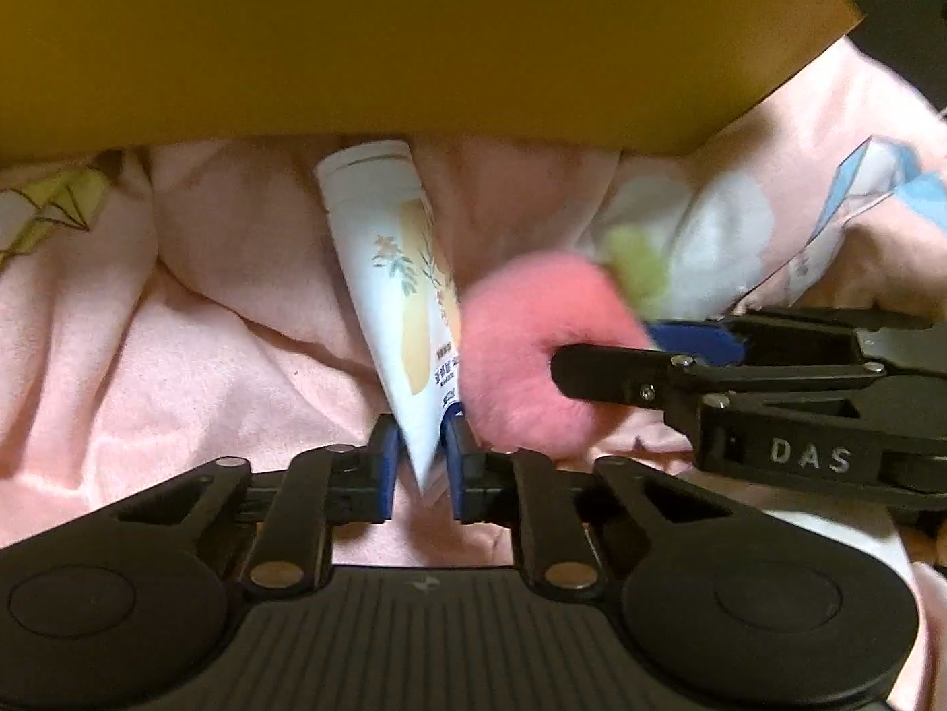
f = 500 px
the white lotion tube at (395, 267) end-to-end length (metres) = 0.081
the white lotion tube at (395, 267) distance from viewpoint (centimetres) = 13.7
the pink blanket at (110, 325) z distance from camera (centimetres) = 11.7
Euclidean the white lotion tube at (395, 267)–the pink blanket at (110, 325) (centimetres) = 8.1
